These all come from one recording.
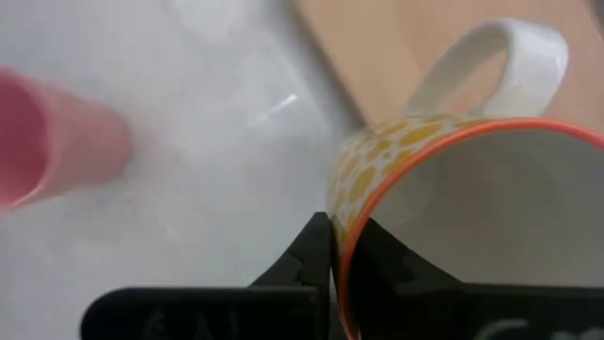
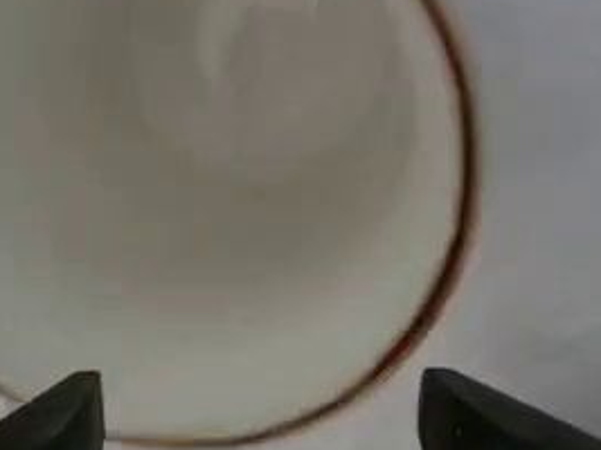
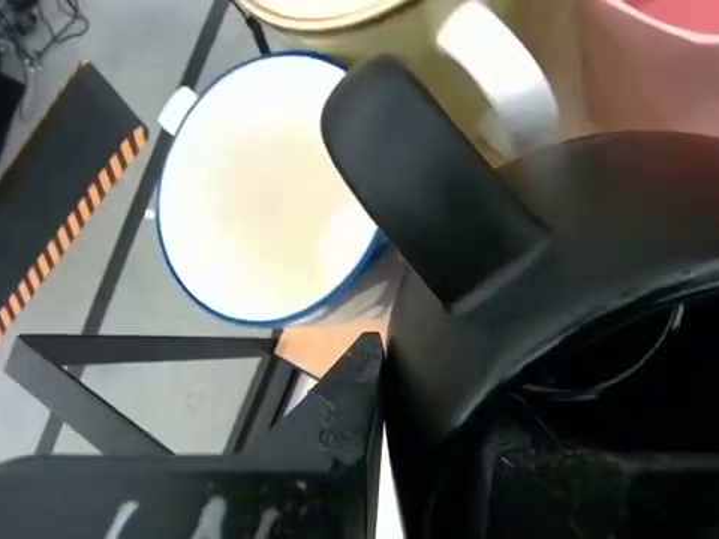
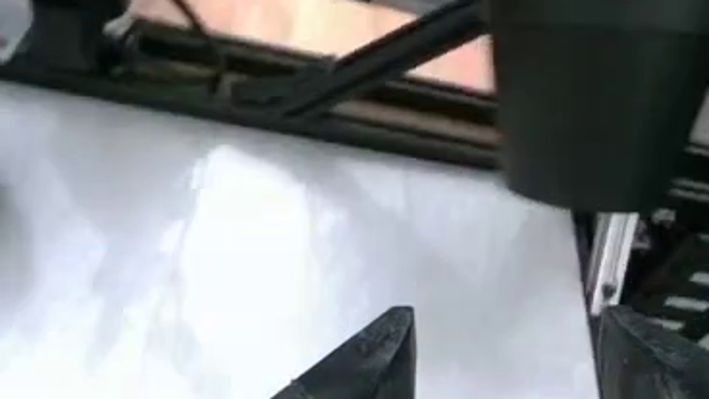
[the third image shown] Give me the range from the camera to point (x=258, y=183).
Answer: 5.5 inches
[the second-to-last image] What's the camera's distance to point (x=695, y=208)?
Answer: 2.7 inches
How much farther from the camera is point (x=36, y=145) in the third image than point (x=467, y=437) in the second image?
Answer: 67.4 inches
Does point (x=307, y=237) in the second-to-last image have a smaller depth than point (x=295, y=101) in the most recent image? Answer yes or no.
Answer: yes
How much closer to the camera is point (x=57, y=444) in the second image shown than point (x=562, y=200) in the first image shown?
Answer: 1.2 inches
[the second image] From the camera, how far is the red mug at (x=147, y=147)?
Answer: 8.1 inches
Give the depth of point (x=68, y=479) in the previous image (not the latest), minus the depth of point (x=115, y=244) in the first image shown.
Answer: -9.9 inches
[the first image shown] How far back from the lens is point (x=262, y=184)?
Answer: 11.3 inches
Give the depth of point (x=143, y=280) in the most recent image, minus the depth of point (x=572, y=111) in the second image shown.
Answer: 6.3 inches
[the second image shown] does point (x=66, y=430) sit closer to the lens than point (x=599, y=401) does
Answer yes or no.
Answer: yes
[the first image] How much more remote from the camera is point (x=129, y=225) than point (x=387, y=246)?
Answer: 8.2 inches
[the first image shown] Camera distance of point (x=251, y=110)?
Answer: 11.0 inches
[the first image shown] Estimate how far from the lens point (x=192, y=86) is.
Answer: 10.9 inches
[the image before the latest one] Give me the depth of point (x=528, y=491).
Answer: 2.1 inches
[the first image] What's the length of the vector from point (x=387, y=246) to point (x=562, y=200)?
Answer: 3.1 inches
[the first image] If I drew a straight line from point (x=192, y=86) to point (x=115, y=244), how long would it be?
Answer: 6.5 inches
